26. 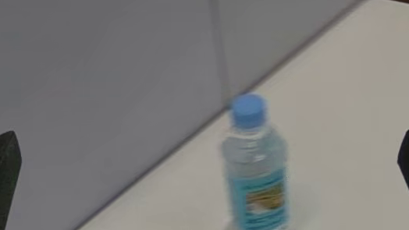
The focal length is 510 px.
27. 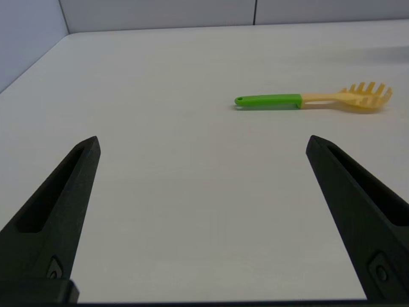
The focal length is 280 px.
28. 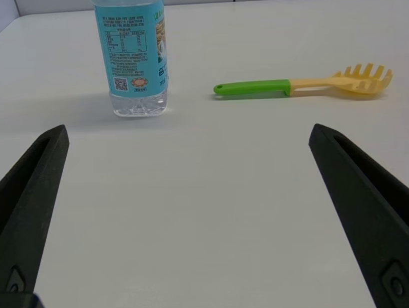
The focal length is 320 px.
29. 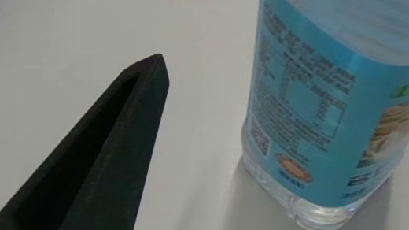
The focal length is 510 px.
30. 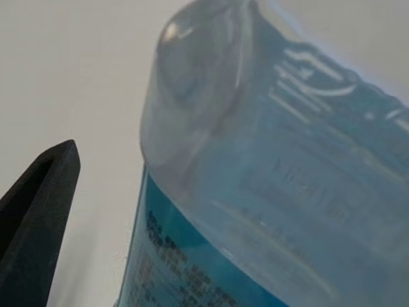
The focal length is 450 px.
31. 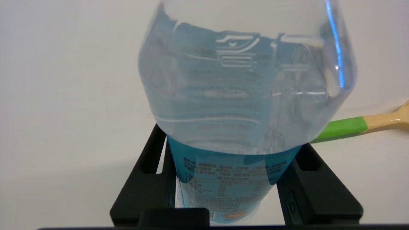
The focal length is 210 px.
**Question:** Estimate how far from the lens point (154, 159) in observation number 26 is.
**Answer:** 67.5 centimetres

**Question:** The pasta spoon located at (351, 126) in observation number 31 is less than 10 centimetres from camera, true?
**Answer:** no

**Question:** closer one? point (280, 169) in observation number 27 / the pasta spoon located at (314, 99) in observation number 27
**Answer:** point (280, 169) in observation number 27

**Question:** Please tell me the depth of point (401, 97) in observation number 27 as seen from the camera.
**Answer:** 35.4 centimetres

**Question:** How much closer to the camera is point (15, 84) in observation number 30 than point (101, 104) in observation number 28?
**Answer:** 10.7 centimetres

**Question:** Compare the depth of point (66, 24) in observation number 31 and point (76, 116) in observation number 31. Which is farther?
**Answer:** point (66, 24) in observation number 31

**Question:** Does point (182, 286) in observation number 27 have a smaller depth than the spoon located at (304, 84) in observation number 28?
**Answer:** yes

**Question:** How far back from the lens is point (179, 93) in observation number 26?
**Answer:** 66.3 centimetres

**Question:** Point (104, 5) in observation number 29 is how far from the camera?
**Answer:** 28.3 centimetres

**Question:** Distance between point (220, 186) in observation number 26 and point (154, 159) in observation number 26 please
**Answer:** 10.1 centimetres

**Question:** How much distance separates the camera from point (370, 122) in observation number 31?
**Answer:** 20.1 centimetres

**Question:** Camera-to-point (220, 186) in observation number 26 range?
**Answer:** 63.4 centimetres

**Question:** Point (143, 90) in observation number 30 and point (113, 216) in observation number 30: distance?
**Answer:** 8.3 centimetres

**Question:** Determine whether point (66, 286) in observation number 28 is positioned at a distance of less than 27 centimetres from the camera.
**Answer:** yes

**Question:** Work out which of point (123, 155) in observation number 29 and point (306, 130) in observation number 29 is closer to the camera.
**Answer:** point (123, 155) in observation number 29

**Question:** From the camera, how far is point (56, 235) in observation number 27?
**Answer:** 7.3 centimetres

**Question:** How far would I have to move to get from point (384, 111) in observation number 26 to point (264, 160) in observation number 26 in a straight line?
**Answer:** 29.3 centimetres

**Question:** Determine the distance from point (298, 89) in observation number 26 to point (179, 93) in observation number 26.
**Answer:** 19.9 centimetres

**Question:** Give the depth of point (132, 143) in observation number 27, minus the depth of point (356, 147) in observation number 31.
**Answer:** 9.0 centimetres

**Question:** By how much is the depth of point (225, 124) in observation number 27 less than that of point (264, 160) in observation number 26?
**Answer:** 15.4 centimetres

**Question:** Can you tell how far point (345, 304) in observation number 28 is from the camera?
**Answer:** 18.5 centimetres

